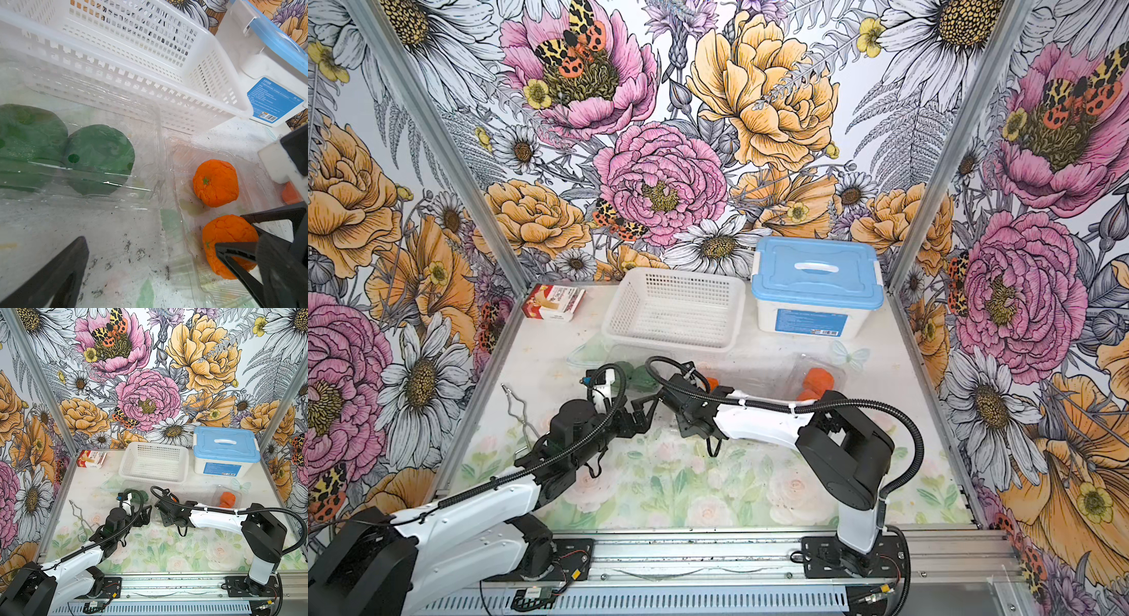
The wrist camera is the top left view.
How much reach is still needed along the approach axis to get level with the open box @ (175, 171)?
about 15.9 centimeters
